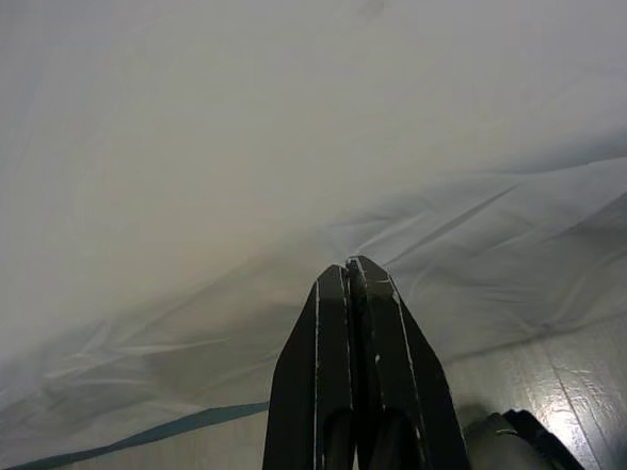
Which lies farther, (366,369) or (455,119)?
(455,119)

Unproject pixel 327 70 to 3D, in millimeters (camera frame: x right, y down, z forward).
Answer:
(10, -109, 290)

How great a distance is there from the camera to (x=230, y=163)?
294 mm

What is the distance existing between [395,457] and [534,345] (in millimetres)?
612

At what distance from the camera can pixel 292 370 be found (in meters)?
0.074

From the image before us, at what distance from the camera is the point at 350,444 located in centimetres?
7.1

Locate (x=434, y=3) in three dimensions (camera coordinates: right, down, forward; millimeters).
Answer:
(77, -147, 276)

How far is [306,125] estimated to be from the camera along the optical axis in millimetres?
279

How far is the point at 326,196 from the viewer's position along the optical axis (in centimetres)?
25.3

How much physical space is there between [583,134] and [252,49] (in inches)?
9.26

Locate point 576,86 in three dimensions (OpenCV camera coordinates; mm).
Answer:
(133, -75, 219)

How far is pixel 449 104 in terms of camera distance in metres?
0.244

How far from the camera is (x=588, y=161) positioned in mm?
214

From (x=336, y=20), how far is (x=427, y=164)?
141 mm

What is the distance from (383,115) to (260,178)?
8.5 cm

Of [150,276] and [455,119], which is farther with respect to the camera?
[150,276]

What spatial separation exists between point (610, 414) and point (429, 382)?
2.009 feet

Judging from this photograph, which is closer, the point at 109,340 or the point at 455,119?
the point at 455,119

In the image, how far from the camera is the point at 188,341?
299 mm

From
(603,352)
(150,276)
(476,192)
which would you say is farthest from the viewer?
(603,352)

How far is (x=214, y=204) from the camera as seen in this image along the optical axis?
28.8 centimetres

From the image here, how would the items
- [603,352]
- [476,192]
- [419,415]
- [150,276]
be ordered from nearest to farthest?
[419,415] → [476,192] → [150,276] → [603,352]
